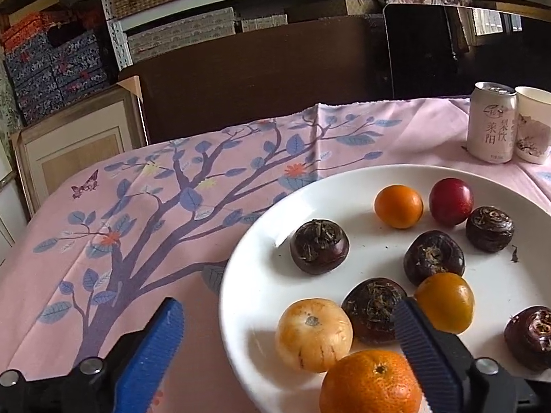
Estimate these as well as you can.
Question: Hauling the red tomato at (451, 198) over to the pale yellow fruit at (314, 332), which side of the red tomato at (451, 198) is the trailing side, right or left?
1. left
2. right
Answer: 2. right

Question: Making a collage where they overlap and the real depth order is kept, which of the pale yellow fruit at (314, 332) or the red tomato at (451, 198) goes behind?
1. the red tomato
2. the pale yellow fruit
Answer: 1. the red tomato

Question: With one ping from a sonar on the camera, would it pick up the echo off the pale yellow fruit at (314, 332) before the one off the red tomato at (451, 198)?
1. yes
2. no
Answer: 1. yes

